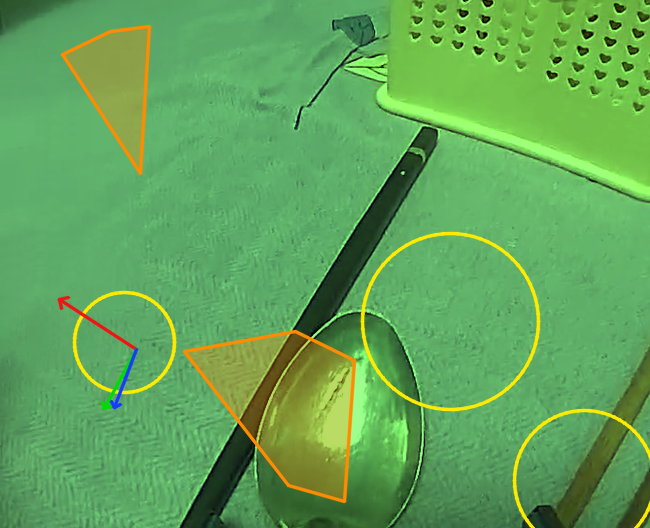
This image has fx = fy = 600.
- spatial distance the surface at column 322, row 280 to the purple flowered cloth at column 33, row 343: 0.088 meters.
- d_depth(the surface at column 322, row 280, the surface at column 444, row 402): 0.031 meters.
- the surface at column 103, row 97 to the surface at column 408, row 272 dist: 0.179 meters.
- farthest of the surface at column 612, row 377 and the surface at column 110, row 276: The surface at column 110, row 276.
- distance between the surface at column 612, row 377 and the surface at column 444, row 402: 0.052 meters.
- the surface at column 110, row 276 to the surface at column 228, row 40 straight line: 0.188 meters.
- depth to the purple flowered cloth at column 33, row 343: 0.159 meters.
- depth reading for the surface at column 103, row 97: 0.268 meters.
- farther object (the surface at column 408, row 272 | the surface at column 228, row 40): The surface at column 228, row 40.
